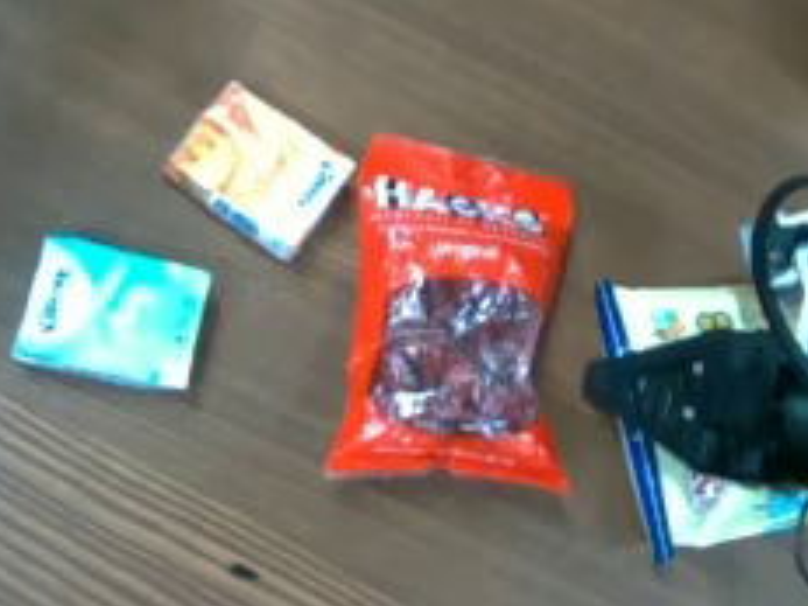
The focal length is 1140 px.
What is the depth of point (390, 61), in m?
0.597
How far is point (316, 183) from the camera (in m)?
0.533
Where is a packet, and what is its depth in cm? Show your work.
Location: (463, 218)
Edge pixels: (448, 471), (468, 156)
Apparent size = √((468 - 448)² + (471 - 156)²) = 316 px
True size ≈ 15.4 cm
Depth = focal length × true size / apparent size = 1140 × 15.4 / 316 = 55.6 cm
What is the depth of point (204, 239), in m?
0.535
